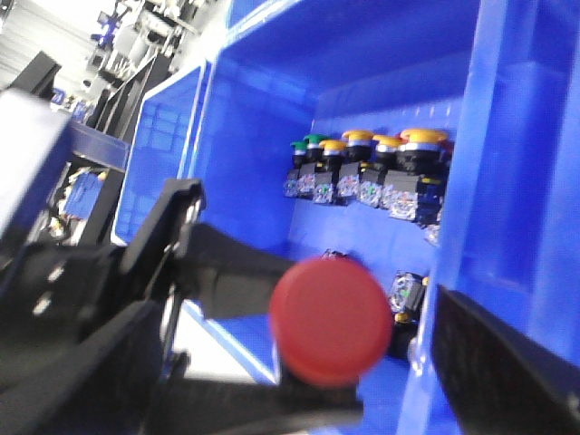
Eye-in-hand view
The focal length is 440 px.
How wide is the red button, for grasping purposes? Round it. Tell me briefly. -> Close to 0.03 metres.
